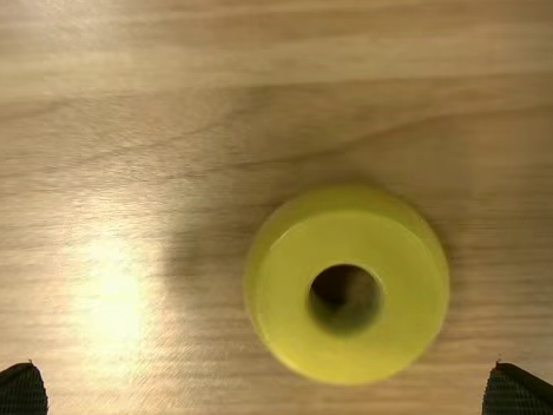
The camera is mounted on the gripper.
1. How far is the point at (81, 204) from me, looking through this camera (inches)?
I'd estimate 4.8 in.
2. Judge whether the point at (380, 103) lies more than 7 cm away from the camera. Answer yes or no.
yes
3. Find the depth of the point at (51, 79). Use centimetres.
I'd say 11.7 cm.
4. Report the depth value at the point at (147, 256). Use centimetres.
The point at (147, 256) sits about 12.4 cm away.
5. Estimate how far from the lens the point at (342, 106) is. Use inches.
Roughly 4.4 in.
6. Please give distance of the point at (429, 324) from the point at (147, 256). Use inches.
Around 2.9 in, point to point.
